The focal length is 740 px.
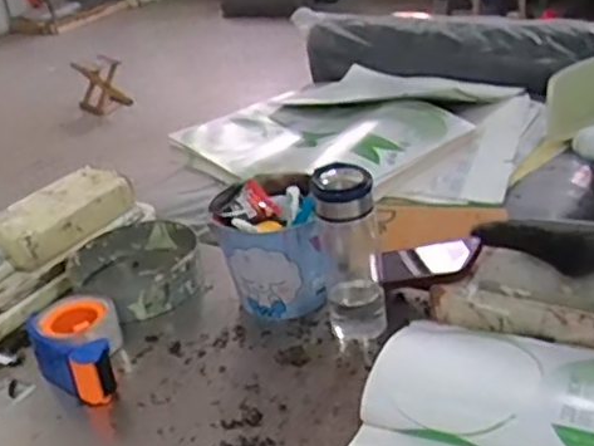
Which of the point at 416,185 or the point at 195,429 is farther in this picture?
the point at 416,185

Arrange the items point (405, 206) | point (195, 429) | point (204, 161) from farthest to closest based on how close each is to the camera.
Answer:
point (204, 161) → point (405, 206) → point (195, 429)

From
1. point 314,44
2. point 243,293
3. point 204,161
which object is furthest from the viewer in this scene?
point 314,44

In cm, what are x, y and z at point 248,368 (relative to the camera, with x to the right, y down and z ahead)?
(-5.5, 16.6, 84.1)

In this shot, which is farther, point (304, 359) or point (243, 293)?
point (243, 293)

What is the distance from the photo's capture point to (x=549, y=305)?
2.545ft

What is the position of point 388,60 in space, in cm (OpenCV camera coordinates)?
(20.6, -36.4, 164.2)

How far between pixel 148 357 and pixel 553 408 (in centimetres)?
46.8

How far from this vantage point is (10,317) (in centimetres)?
96.2

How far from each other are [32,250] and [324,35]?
3.082 ft

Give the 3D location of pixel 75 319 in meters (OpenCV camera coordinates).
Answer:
(-0.263, 0.115, 0.894)

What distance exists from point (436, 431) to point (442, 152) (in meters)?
0.59

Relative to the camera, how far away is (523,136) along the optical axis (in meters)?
1.24

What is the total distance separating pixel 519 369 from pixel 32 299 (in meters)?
0.64

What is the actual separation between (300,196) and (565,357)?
14.58 inches

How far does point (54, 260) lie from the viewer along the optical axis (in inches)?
39.83

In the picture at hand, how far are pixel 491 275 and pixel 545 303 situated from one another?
0.07 m

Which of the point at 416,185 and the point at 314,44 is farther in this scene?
the point at 314,44

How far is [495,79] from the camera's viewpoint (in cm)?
151.7

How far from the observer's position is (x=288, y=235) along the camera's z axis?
841mm

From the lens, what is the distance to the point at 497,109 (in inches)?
51.27

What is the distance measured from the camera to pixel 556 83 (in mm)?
1283

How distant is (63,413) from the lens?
0.82 metres
